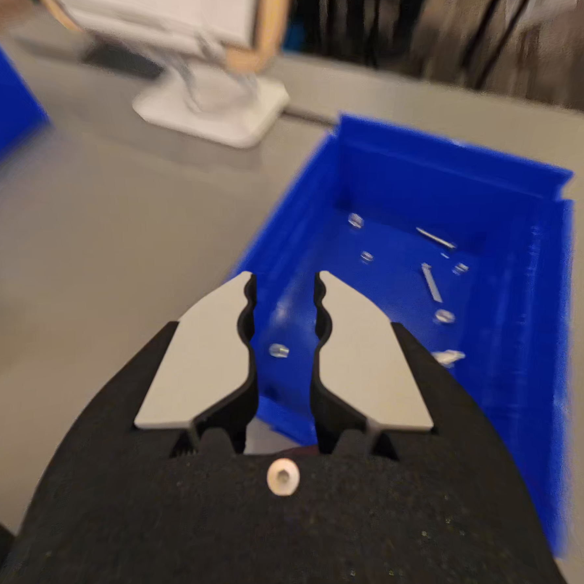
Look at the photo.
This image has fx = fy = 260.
please estimate depth for the blue bin at pixel column 533, row 320
Roughly is fine. around 8 inches
Camera distance of the grey table at pixel column 108, row 235? Roughly is fine. around 13 inches
depth of the point at column 559, row 49
Roughly is fine. around 73 inches
How much further from the camera does the point at column 19, row 138 appear to be than the point at column 424, row 325? Roughly is fine. around 6 inches
Estimate how far from the lens the bolt at pixel column 431, row 283 is. Roughly is fine. around 12 inches
Distance from the grey table at pixel column 108, row 235 to the blue bin at pixel column 533, row 320? Roughly is fine. around 18 inches
Distance from the point at column 174, row 530 to the bolt at pixel column 431, row 283? Roughly is fine. around 12 inches
Is the point at column 140, row 506 more remote from the camera than the nut at pixel column 278, row 350? Answer yes or no. no
